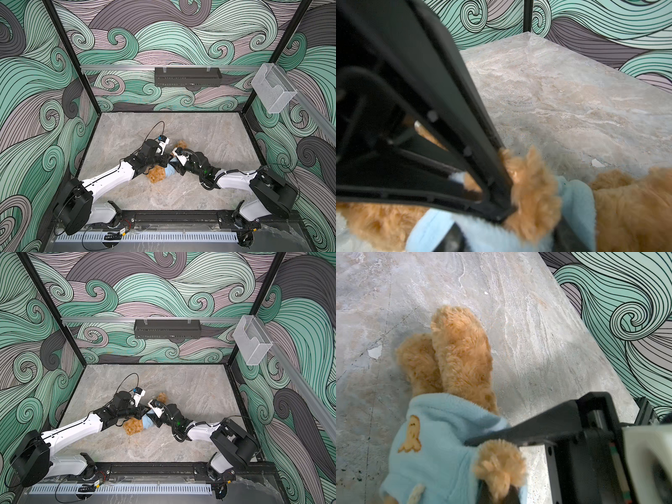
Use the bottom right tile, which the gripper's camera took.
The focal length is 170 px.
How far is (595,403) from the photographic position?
0.124 metres

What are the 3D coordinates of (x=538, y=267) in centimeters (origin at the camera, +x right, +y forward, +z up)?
(10.6, 55.2, 32.0)

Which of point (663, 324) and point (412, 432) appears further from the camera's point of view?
point (663, 324)

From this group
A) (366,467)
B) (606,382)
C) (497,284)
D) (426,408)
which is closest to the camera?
(426,408)

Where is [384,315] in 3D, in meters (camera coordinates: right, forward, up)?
(-0.173, 0.243, 0.084)

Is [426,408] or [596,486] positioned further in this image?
[426,408]

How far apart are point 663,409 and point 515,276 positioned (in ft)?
2.006

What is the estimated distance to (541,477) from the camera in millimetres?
281

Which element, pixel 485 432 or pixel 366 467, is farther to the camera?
pixel 366 467

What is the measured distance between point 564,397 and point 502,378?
0.514 feet

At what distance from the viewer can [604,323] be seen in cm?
61.1

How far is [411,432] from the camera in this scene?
134mm

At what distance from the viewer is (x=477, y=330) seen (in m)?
0.174

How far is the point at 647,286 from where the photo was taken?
0.515 m

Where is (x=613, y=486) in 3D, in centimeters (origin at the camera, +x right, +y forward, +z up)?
(5.9, 9.6, -5.5)

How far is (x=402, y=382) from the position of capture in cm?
22.2

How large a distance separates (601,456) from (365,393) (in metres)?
0.243

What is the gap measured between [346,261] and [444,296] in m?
0.141

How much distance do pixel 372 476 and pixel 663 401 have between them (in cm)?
76.9

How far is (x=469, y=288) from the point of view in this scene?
356 millimetres

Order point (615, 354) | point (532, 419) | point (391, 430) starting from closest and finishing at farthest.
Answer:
1. point (532, 419)
2. point (391, 430)
3. point (615, 354)

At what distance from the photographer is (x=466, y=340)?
0.533 feet

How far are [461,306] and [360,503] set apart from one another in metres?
0.301
